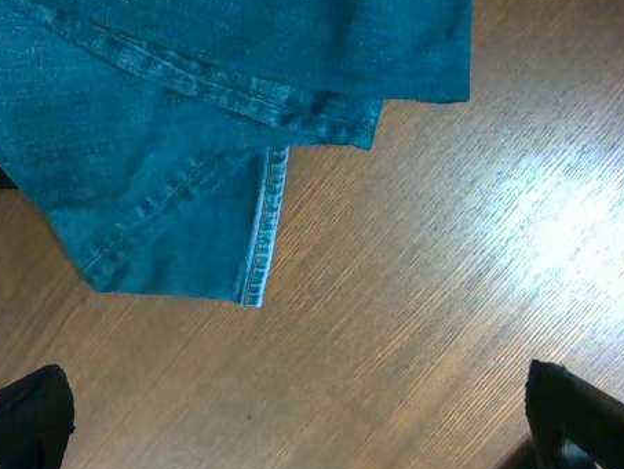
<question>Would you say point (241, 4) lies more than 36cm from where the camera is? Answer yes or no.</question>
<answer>No.</answer>
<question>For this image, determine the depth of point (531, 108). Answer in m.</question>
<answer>0.288m.</answer>
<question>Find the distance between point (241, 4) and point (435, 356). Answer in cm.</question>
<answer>25.1cm.</answer>
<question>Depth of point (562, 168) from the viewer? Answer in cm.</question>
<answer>29.6cm.</answer>
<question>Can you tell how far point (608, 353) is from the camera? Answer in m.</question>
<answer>0.323m.</answer>
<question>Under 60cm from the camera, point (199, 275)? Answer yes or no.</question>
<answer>Yes.</answer>
